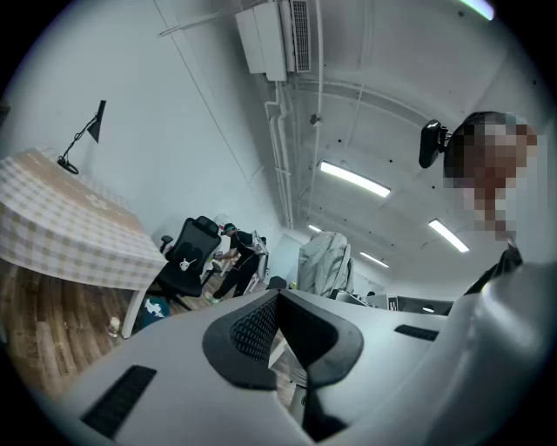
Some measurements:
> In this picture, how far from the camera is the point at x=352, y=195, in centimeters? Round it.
343 centimeters
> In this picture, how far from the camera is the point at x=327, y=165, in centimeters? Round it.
198 centimeters
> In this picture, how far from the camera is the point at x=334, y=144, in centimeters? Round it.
236 centimeters
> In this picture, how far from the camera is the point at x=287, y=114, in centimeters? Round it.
171 centimeters
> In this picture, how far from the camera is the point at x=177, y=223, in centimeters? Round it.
160 centimeters
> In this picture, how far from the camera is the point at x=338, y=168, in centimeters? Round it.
191 centimeters
